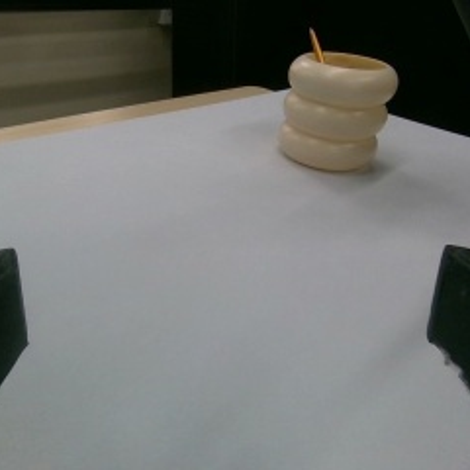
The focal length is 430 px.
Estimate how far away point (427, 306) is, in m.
0.264
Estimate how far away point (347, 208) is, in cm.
36.7
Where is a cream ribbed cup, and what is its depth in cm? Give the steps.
Location: (343, 89)
Edges: (284, 104), (384, 119)
Size in the image = √((384 - 284)² + (119 - 104)²) = 101 px
True size ≈ 9.7 cm
Depth = focal length · true size / size in the image = 430 · 9.7 / 101 = 41.3 cm
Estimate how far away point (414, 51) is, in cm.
95.8
